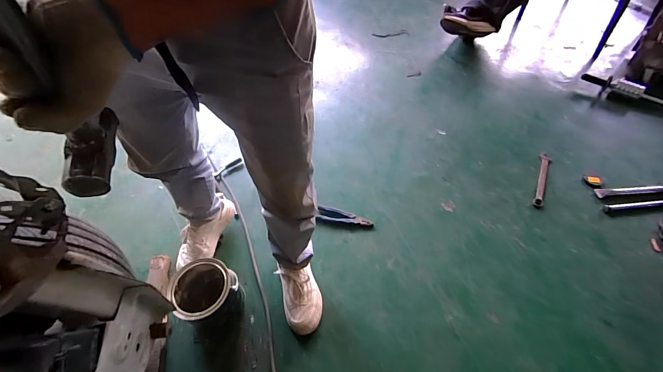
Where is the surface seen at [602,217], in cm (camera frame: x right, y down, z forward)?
(86.8, 10.1, 108.1)

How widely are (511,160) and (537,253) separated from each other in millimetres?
361

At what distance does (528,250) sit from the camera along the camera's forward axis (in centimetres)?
106.0

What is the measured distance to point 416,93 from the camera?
150.9cm

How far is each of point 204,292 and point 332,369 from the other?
0.434 metres

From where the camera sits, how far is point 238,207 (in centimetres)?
117.5

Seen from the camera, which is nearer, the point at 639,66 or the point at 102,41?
the point at 102,41

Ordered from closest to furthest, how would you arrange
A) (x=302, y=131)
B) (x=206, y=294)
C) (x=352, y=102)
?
(x=302, y=131) < (x=206, y=294) < (x=352, y=102)

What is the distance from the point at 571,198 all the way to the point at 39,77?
135.9cm

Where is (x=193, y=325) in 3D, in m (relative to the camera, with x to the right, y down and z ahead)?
(-0.385, 0.390, 0.939)

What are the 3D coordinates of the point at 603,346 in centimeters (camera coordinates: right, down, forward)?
(71.9, 42.5, 88.9)

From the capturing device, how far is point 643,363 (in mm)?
872

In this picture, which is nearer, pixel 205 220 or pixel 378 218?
pixel 205 220

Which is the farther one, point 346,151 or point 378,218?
point 346,151

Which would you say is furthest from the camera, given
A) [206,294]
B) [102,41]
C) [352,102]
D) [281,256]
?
[352,102]

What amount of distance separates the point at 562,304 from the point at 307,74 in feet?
3.196

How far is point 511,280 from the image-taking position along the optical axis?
98.6 centimetres

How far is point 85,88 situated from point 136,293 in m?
0.288

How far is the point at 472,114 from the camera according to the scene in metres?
1.391

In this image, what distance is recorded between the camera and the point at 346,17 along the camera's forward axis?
5.928 ft

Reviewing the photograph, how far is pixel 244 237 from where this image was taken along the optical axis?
1.110 m

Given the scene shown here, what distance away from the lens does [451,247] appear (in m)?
1.063

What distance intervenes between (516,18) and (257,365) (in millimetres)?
1975
